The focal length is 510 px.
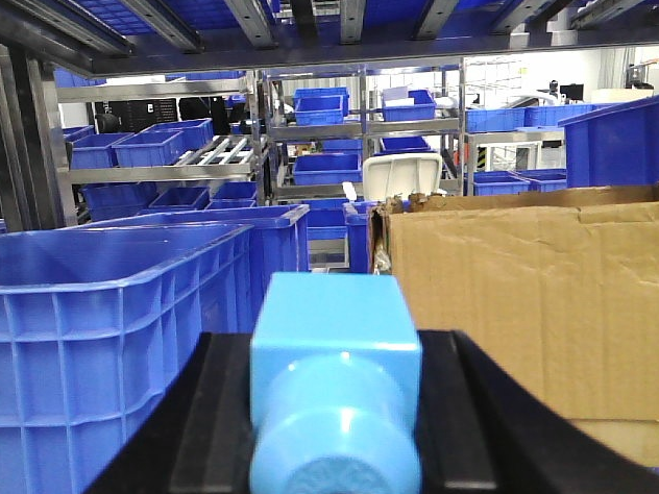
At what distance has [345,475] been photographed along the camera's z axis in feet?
0.24

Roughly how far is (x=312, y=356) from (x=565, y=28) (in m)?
1.05

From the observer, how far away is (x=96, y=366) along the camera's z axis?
0.29m

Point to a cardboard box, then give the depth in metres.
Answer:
(527, 307), 0.374 metres

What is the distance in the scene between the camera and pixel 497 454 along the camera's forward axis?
0.08m

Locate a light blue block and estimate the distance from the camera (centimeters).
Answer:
(336,350), 8.9 centimeters

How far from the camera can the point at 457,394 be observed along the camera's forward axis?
9.5 cm

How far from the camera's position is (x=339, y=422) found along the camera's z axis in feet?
0.25

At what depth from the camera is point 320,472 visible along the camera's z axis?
74mm

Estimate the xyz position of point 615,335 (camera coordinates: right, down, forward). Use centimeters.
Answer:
(20.1, 6.2, 36.7)

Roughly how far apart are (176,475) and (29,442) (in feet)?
0.92

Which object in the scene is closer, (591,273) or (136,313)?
(136,313)

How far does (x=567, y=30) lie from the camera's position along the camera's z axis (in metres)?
0.94

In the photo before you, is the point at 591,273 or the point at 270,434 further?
the point at 591,273

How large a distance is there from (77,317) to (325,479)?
9.85 inches

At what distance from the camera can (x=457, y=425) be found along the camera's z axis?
8.7 centimetres

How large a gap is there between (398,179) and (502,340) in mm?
1997

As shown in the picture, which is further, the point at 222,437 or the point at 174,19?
the point at 174,19

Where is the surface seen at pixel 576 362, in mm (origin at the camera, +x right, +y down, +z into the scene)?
(176, 82, 374)
